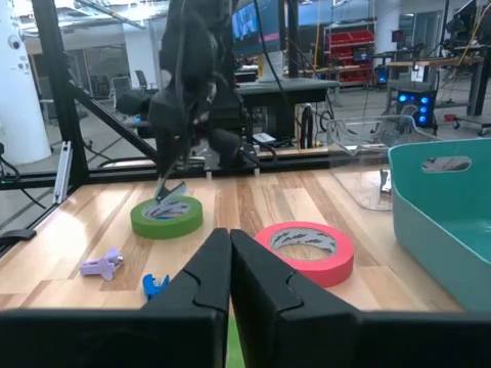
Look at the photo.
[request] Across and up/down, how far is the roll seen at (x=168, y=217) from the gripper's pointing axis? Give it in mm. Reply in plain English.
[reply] To line the gripper up with the roll seen at (x=168, y=217) in its own frame, it should move 59 mm left and 176 mm down.
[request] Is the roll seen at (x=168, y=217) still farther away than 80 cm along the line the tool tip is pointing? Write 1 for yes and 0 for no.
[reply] 0
